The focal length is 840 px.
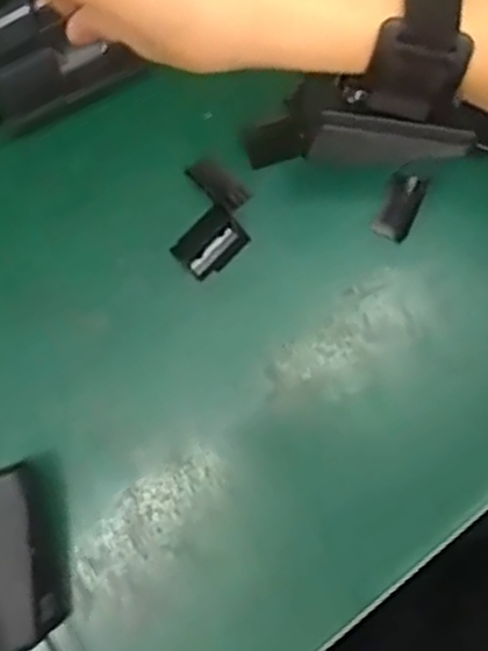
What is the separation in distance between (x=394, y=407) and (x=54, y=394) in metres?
0.161

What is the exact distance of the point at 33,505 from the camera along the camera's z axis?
0.359m

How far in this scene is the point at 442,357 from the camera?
404 mm

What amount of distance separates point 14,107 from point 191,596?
0.244 m

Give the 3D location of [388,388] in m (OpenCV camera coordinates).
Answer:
(0.067, 0.029, 0.404)

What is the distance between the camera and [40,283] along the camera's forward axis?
412mm

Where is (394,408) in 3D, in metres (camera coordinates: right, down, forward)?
(0.070, 0.038, 0.404)

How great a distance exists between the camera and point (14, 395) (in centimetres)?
39.9

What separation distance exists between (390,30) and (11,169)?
0.657ft

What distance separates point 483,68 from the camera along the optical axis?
1.026 ft

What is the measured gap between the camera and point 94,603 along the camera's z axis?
38.5cm

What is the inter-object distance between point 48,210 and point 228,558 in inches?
7.29

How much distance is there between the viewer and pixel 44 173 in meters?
0.410

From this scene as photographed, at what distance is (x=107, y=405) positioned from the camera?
16.35 inches

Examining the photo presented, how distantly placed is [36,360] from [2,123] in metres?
0.117

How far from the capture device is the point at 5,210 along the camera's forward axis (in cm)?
40.5

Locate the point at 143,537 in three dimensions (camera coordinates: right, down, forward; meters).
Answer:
(-0.046, 0.094, 0.390)

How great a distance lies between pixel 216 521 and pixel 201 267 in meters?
0.116
